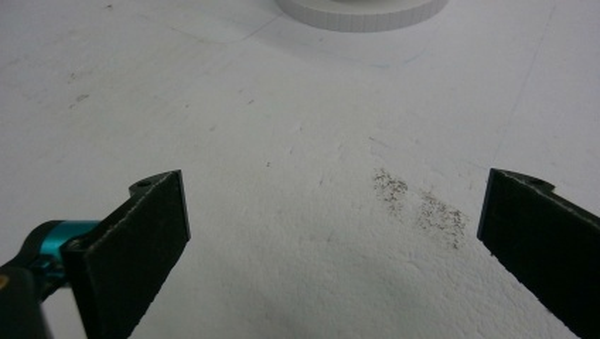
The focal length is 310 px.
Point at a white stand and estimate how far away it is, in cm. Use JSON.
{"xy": [344, 16], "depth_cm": 24.6}
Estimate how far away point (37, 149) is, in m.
0.196
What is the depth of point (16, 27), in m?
0.296
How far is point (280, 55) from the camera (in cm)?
23.9
